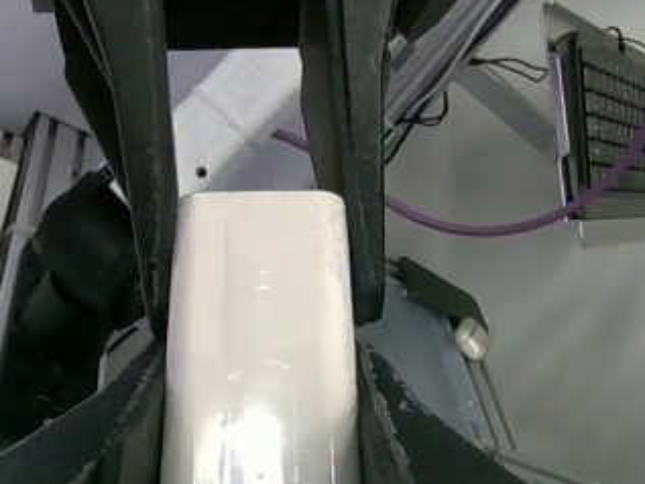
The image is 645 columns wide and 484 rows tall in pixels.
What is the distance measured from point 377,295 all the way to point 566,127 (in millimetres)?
513

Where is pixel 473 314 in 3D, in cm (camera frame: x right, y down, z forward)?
(19.3, 9.3, 102.7)

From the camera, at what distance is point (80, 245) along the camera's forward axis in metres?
0.487

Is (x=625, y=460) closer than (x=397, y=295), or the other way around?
(x=397, y=295)

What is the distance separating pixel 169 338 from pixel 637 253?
114.1 cm

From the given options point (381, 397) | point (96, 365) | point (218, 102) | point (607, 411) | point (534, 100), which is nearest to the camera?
point (381, 397)

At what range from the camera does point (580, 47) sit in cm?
62.7

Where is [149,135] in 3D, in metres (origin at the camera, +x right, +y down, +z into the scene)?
(-0.030, -0.019, 0.139)

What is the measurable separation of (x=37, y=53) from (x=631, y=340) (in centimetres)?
99.8

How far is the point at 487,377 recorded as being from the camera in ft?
3.170

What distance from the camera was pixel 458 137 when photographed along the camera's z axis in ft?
3.145

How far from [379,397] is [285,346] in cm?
1.6

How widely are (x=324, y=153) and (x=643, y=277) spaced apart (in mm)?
1140

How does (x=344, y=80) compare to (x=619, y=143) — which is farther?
(x=619, y=143)

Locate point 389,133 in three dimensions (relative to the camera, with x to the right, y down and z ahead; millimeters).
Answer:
(68, -110, 815)

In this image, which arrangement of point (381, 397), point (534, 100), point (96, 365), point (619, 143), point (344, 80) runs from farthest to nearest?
point (534, 100)
point (619, 143)
point (96, 365)
point (344, 80)
point (381, 397)

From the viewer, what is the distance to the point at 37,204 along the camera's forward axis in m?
0.686

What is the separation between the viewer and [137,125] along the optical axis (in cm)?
13.8

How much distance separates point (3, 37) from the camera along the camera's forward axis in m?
0.721

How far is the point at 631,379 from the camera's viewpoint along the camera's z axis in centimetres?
135.2

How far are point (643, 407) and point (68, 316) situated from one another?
1.167m

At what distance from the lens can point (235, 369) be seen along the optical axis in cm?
11.5

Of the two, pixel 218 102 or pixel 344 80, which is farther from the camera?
pixel 218 102
